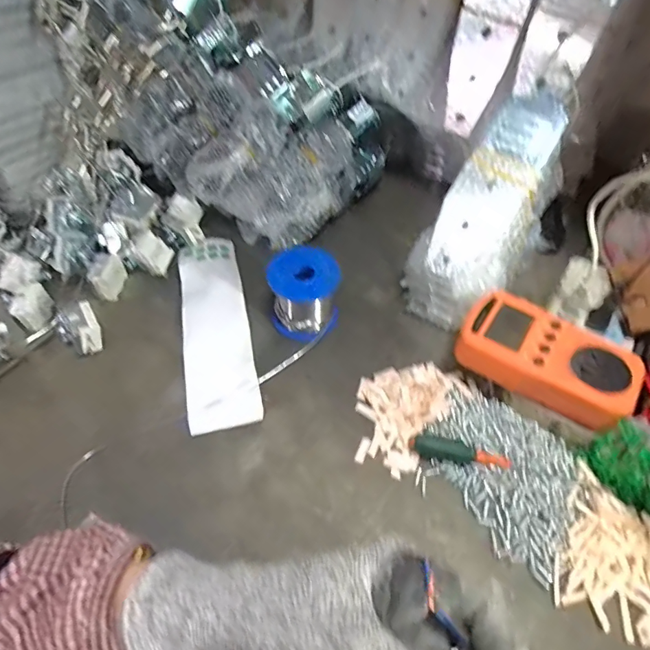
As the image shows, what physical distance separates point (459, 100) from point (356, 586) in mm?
429

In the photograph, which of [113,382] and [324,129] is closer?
[113,382]

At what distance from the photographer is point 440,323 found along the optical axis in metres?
0.432

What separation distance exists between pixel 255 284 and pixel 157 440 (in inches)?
7.42

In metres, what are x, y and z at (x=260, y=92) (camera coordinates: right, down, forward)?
(-0.066, -0.238, 0.459)

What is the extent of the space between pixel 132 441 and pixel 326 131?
34.9 centimetres

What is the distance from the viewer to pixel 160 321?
419 mm

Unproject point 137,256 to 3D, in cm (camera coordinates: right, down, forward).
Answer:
(-18.5, -6.8, 44.3)

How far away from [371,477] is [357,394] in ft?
0.237

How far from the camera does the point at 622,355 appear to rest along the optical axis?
33.4cm

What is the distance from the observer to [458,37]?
0.412 metres

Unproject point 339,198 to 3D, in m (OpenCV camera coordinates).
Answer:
(0.016, -0.142, 0.504)

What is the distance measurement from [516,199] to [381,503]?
0.890ft

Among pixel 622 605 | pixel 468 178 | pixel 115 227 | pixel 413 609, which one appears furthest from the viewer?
pixel 115 227

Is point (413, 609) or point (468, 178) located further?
point (468, 178)

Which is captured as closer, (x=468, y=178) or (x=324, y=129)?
(x=468, y=178)

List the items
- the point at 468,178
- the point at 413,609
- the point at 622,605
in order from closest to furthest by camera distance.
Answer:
the point at 413,609
the point at 622,605
the point at 468,178

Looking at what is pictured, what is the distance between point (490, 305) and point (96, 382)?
1.145 ft

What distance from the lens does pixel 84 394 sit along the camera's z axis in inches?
15.61

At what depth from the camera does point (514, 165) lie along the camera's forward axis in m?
0.382

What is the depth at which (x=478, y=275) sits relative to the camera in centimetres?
38.0

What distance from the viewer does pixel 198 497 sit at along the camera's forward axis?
34.8cm

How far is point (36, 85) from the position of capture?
42.3 centimetres
